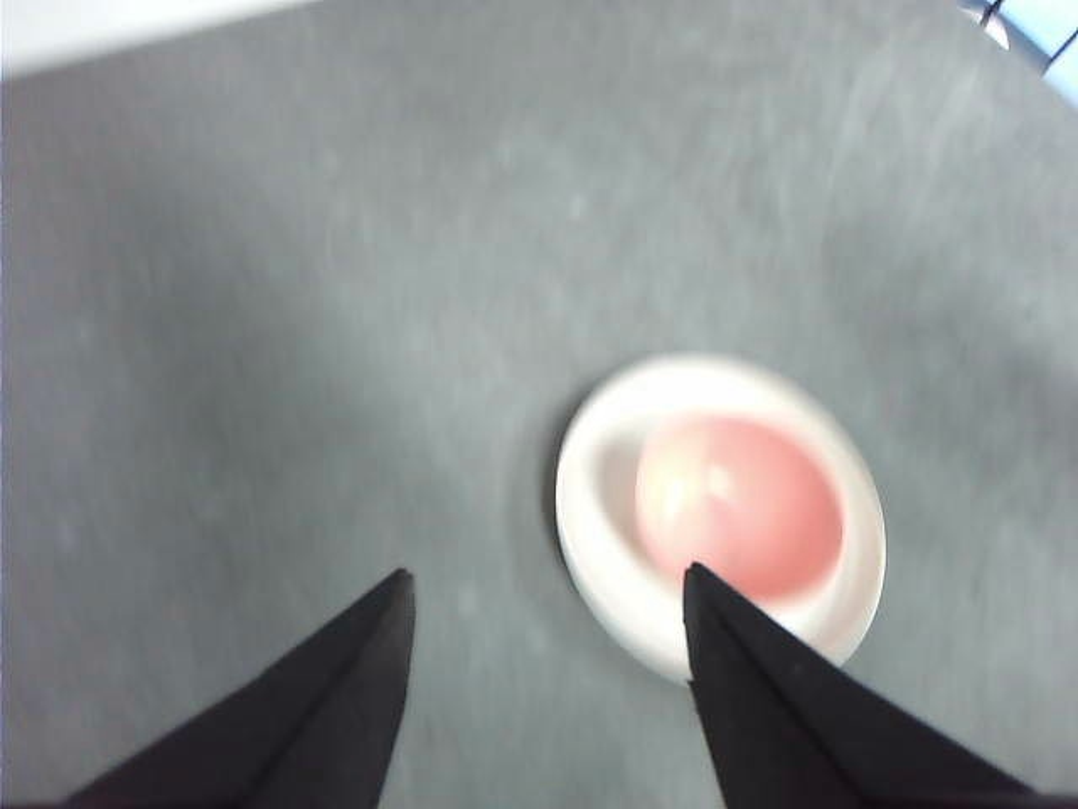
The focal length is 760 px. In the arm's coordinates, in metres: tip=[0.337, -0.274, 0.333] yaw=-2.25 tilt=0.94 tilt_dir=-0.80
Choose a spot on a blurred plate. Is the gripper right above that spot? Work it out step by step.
Blurred plate: at (588, 506)
Where the gripper would land: (451, 796)
Gap right in the image ≈ 0.069 m
Gap up in the image ≈ 0.151 m
Image right, in the arm's axes = (cos(yaw), sin(yaw)) = (cos(-2.25), sin(-2.25)) = (-0.628, -0.778)
Image up, in the arm's axes = (-sin(yaw), cos(yaw)) = (0.778, -0.628)
Move = gap right × image right + gap up × image up = 0.069 × (-0.628, -0.778) + 0.151 × (0.778, -0.628) = (0.074, -0.149) m
Target = tip + move = (0.337, -0.274) + (0.074, -0.149) = (0.411, -0.423) m
Distance to move = √(0.074² + (-0.149)²) = 0.166 m
Lined up (within 0.02 m)? 0.166 ≥ 0.02, so no
